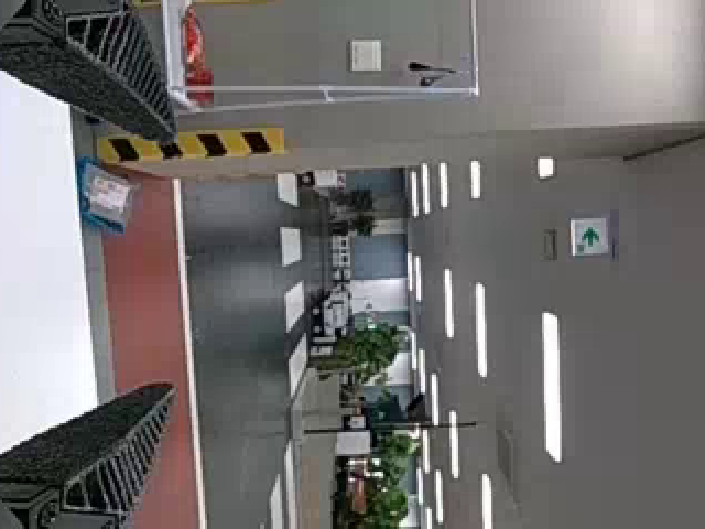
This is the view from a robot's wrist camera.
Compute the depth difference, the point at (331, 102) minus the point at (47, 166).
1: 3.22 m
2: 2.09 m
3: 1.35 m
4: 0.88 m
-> 3
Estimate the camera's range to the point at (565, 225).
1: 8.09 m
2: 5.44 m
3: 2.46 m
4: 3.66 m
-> 4
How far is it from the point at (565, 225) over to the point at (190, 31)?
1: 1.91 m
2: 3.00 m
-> 2
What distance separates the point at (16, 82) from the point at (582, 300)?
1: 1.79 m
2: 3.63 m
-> 2
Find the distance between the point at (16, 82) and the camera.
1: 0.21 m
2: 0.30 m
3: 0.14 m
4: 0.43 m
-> 4
